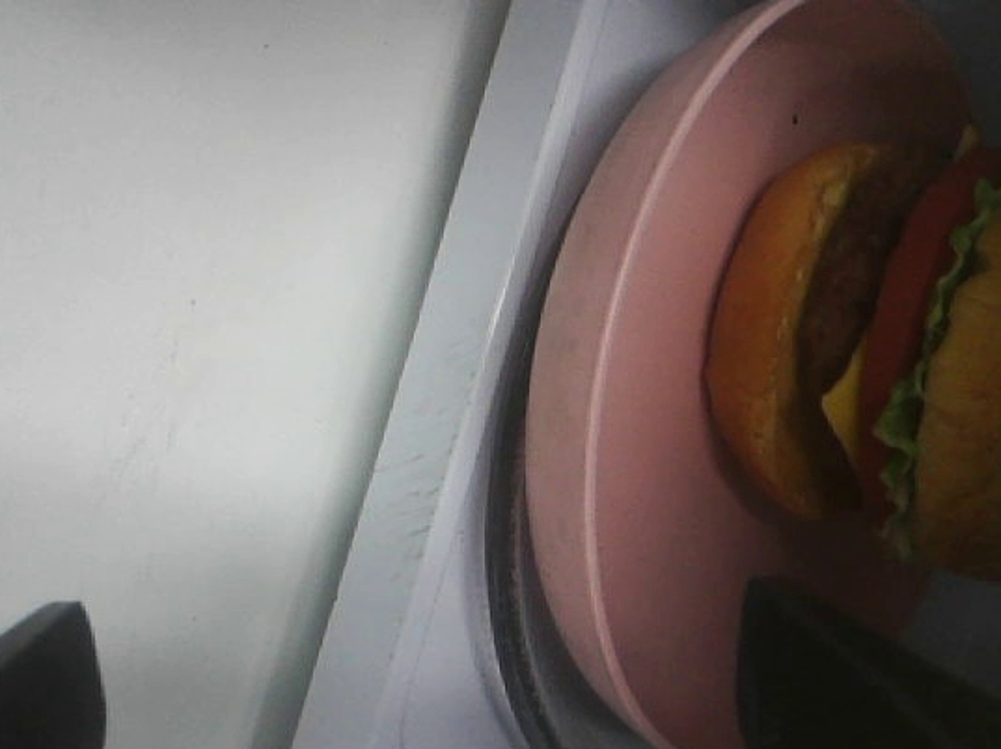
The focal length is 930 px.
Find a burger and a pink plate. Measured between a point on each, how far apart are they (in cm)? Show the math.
Burger: at (854, 371), depth ≈ 21.9 cm
Pink plate: at (651, 531), depth ≈ 25.2 cm
Offset in the image plane ≈ 5.7 cm
Depth offset = 25.2 - 21.9 = 3.3 cm
Straight-line distance = sqrt(offset in the image plane^2 + depth offset^2) = sqrt(5.7^2 + 3.3^2) = 6.6 cm
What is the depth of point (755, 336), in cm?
23.6
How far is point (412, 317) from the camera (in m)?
0.26
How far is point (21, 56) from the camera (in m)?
0.19
